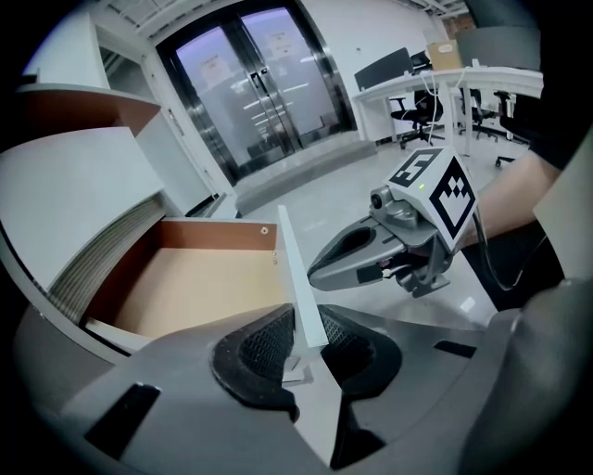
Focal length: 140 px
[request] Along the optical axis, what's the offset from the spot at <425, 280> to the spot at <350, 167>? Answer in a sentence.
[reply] The front-to-back separation from the spot at <425, 280> back to the spot at <350, 167> is 1359 mm.
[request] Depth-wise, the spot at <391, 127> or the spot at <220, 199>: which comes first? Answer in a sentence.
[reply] Of the spot at <220, 199> and the spot at <391, 127>, the one nearer the lens is the spot at <220, 199>.
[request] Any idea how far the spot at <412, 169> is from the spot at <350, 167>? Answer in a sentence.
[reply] The distance separating the spot at <412, 169> and the spot at <350, 167> is roughly 1608 mm.
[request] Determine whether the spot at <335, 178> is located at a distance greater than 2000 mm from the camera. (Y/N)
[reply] N
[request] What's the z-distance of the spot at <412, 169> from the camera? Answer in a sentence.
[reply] Looking through the camera, the spot at <412, 169> is about 106 mm away.
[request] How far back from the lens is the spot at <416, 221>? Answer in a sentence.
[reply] In camera coordinates, the spot at <416, 221> has a depth of 97 mm.
